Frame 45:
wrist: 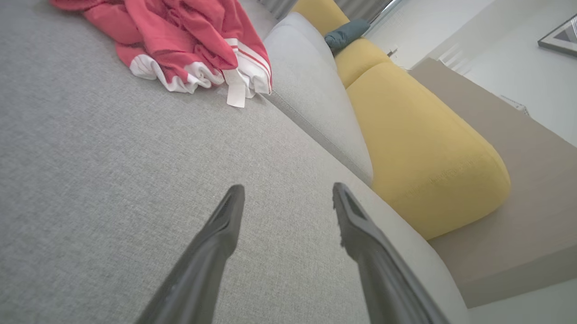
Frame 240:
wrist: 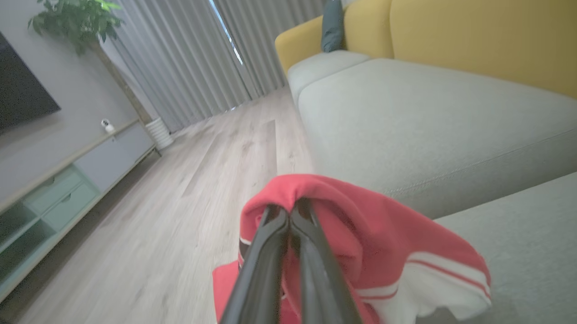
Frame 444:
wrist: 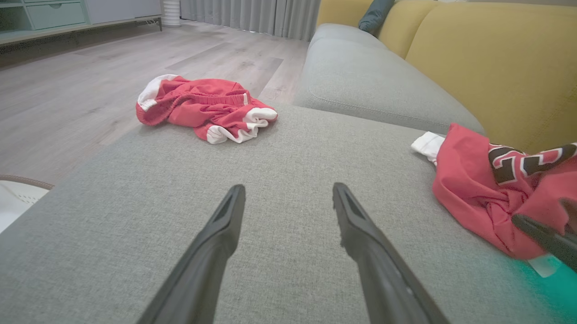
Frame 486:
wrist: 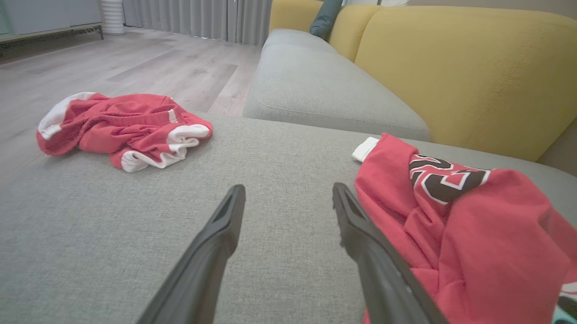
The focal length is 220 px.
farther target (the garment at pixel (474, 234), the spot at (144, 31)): spot at (144, 31)
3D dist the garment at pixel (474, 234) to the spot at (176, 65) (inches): 88.9
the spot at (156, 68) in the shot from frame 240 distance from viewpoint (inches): 125.3
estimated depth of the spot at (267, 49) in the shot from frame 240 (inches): 126.2
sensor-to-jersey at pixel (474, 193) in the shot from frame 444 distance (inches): 9.1
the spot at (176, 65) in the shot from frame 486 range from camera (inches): 75.5
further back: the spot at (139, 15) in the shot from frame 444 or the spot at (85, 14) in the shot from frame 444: spot at (139, 15) in the shot from frame 444
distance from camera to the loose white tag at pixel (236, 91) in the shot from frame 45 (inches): 12.5
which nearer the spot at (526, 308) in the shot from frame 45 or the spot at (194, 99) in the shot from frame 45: spot at (194, 99) in the shot from frame 45
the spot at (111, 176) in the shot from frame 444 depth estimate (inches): 9.3
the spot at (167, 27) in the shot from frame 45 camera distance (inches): 9.5
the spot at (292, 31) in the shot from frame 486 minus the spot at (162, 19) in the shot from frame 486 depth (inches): -38.3
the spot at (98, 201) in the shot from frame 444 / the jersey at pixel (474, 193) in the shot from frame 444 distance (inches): 15.1
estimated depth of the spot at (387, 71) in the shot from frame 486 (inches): 41.3
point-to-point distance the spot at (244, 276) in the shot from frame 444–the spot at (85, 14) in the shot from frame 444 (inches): 96.1
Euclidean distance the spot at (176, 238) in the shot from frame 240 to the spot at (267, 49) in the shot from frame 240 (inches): 113.6
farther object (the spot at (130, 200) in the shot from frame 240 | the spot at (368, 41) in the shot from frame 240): spot at (130, 200) in the shot from frame 240
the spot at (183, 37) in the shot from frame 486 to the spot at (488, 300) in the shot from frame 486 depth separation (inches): 113.9
